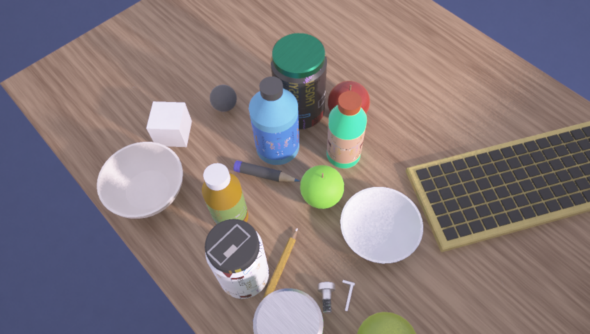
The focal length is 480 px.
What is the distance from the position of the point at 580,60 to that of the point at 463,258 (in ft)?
5.248

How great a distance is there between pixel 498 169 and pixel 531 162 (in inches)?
1.98

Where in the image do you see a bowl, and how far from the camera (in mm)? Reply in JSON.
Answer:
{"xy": [140, 180], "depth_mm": 707}

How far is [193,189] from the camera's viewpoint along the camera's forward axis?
2.302ft

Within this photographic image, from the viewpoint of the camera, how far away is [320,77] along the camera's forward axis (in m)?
0.654

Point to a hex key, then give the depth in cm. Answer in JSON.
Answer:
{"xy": [348, 294], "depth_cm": 61.6}

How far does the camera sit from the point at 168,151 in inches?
27.19

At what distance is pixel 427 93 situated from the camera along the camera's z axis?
0.776 m

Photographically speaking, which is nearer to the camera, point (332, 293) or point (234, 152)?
point (332, 293)

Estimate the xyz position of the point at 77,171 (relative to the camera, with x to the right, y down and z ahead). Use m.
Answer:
(-0.329, 0.007, 0.722)

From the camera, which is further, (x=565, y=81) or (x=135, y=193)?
(x=565, y=81)

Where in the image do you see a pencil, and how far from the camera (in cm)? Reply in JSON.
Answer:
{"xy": [280, 264], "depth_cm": 63.3}

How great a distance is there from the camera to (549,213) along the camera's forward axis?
654 mm

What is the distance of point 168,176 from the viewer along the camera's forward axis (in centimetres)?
70.6

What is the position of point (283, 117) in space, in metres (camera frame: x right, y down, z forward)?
(-0.015, -0.065, 0.626)

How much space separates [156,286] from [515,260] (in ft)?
3.697

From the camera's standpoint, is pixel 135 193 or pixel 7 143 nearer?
pixel 135 193

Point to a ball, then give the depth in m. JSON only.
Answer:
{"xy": [222, 98], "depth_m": 0.734}

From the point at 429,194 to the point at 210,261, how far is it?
324 millimetres

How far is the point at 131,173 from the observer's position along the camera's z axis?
708 millimetres

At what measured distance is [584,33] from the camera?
6.328 feet
